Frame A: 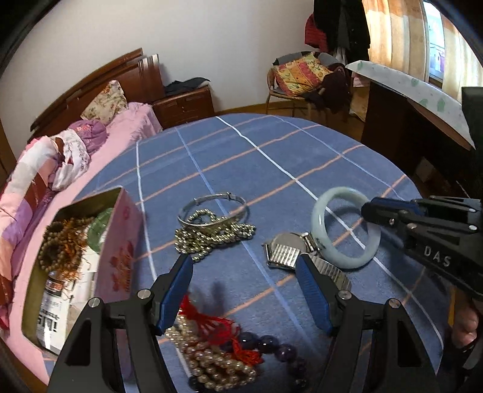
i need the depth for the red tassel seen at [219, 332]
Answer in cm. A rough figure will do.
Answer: From the viewpoint of this photo, the red tassel seen at [219, 332] is 10 cm away.
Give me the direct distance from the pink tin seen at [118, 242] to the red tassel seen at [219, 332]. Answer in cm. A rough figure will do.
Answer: Measured point to point, the pink tin seen at [118, 242] and the red tassel seen at [219, 332] are 12 cm apart.
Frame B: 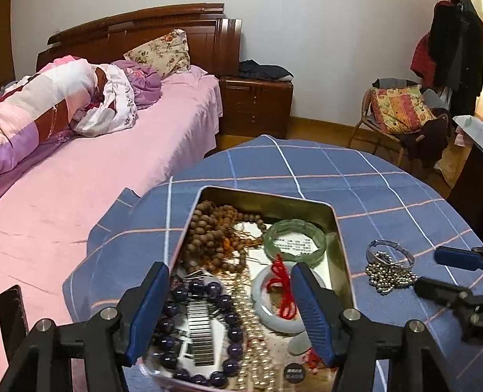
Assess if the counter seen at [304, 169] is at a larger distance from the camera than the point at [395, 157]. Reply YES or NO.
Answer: NO.
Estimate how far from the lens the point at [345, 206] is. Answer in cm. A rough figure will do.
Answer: The point at [345, 206] sits 32 cm from the camera.
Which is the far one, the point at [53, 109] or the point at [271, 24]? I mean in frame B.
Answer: Between the point at [53, 109] and the point at [271, 24], the one lying at greater depth is the point at [271, 24].
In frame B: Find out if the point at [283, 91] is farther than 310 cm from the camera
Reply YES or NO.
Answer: NO.
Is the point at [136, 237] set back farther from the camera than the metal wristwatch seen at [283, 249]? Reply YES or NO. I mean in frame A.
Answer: YES.
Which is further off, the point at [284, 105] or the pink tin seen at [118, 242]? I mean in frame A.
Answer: Of the point at [284, 105] and the pink tin seen at [118, 242], the one sitting further away is the point at [284, 105].
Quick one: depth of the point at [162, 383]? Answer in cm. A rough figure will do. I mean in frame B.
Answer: The image puts the point at [162, 383] at a depth of 11 cm.
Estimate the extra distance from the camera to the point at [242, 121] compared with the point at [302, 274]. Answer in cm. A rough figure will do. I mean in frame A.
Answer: The point at [242, 121] is farther from the camera than the point at [302, 274] by 24 cm.
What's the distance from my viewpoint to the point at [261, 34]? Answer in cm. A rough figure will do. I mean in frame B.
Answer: The point at [261, 34] sits 165 cm from the camera.
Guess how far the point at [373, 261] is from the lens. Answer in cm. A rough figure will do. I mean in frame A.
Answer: The distance between the lens and the point at [373, 261] is 13 cm.
